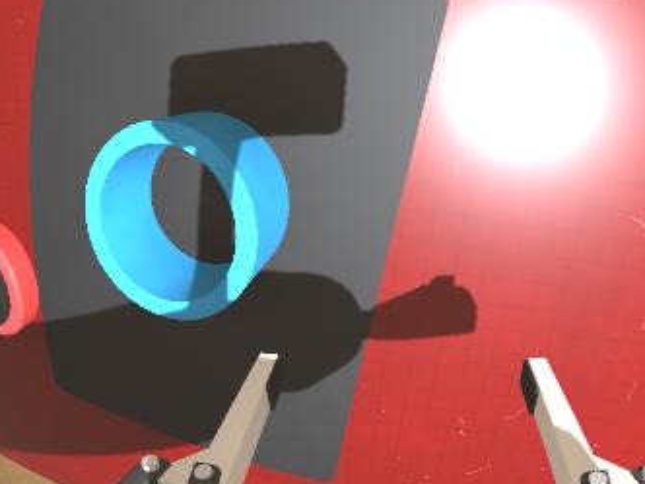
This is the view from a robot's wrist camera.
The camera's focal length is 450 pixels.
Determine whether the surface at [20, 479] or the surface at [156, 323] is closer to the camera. the surface at [156, 323]
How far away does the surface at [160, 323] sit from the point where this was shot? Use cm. about 28.3 cm
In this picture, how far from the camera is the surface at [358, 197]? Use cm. about 22.7 cm
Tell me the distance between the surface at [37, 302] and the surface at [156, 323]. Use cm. about 11.8 cm
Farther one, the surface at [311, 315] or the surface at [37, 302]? the surface at [37, 302]
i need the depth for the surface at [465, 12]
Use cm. about 18.7 cm
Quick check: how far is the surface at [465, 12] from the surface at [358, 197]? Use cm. about 10.5 cm
